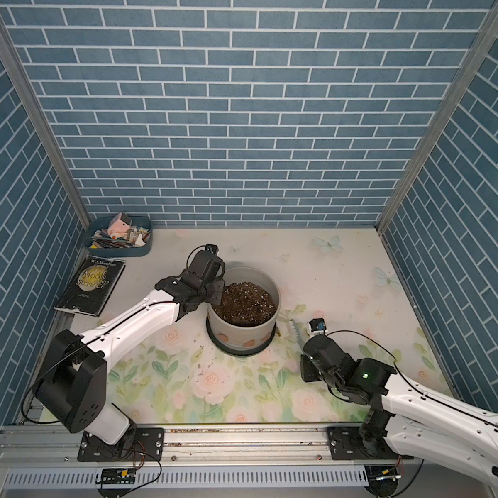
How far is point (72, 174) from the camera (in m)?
1.08
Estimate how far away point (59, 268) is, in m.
1.05
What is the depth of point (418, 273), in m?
1.05
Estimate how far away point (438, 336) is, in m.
0.95
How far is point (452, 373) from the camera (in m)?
0.90
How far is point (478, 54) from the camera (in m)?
0.78
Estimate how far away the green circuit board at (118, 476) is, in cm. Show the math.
Opposite edges: (101, 476), (135, 476)
Actual size ~ 8.2 cm
Size in the image = 135 - 101 = 34 px
Focal length ~ 310 px
Depth = focal length * actual size / size in the image = 310 * 8.2 / 34 = 74.8 cm
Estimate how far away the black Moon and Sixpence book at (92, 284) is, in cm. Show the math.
Opposite edges: (75, 312), (108, 257)
Actual size ~ 21.9 cm
Size in the image = sqrt((108 - 75)**2 + (312 - 257)**2) = 64 px
Depth = focal length * actual size / size in the image = 310 * 21.9 / 64 = 106.1 cm
